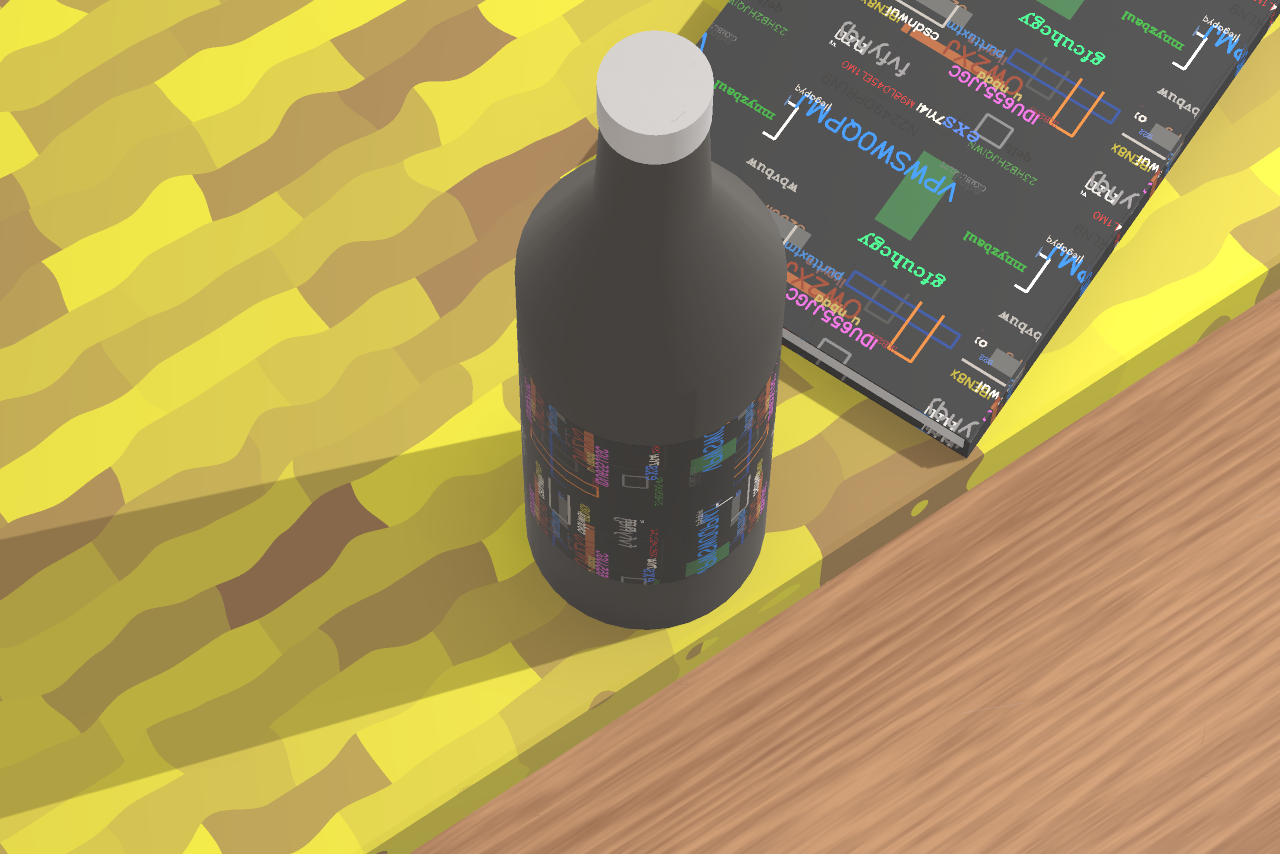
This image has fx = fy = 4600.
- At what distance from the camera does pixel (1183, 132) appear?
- Roughly 1.5 m.
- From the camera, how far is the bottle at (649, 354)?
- 1.3 m.
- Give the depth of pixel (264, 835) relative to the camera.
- I'd say 1.4 m.
